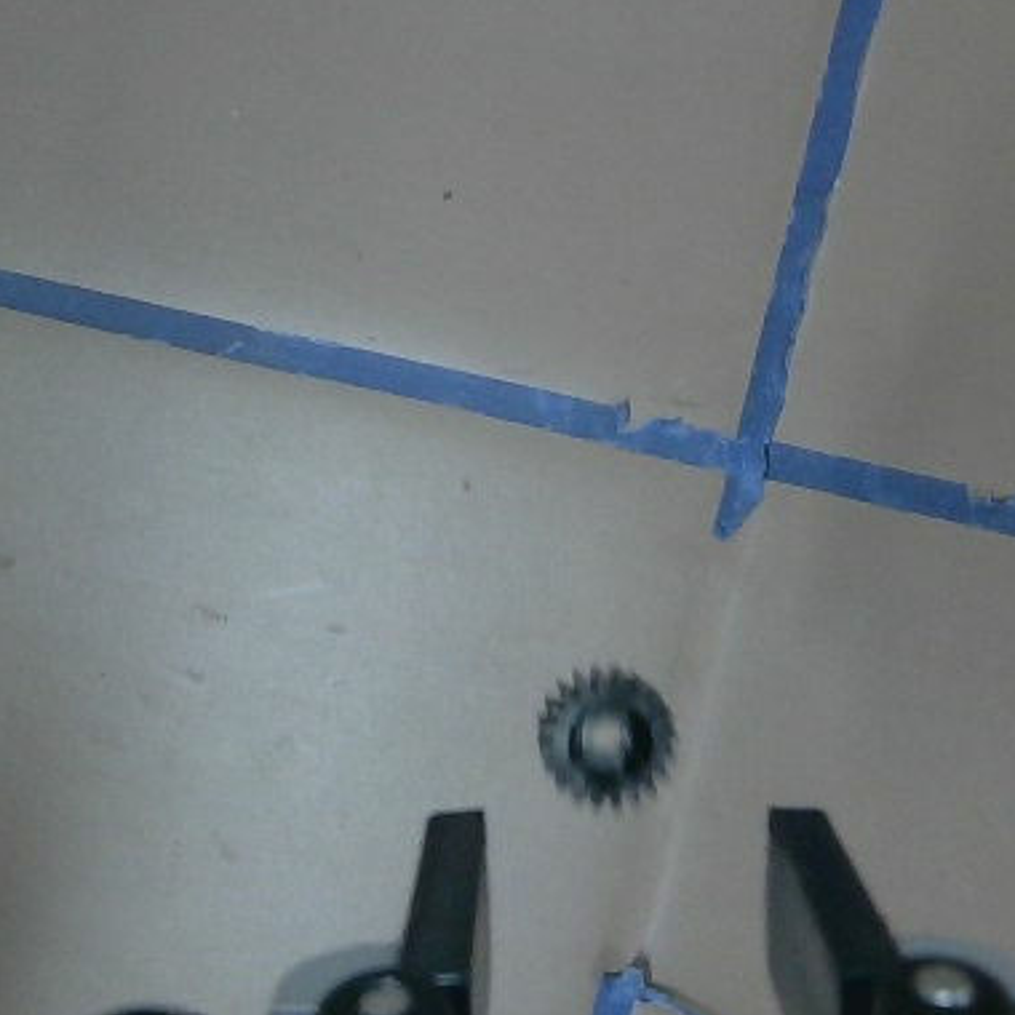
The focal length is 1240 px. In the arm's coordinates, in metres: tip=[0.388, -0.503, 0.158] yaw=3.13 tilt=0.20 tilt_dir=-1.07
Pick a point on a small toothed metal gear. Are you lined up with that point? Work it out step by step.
Small toothed metal gear: pixel (610, 738)
Going straight down, the gripper lands at: (645, 696)
Offset right in the image ≈ -0.009 m
Offset up in the image ≈ -0.011 m
Image right, in the arm's axes = (cos(yaw), sin(yaw)) = (cos(3.13), sin(3.13)) = (-1.000, 0.012)
Image up, in the arm's axes = (-sin(yaw), cos(yaw)) = (-0.012, -1.000)
Move = offset right × image right + offset up × image up = -0.009 × (-1.000, 0.012) + (-0.011) × (-0.012, -1.000) = (0.009, 0.011) m
Goal = tip + move = (0.388, -0.503) + (0.009, 0.011) = (0.397, -0.492) m
Length of the move = √(0.009² + 0.011²) = 0.014 m
Lined up (within 0.02 m)? 0.014 < 0.02, so yes
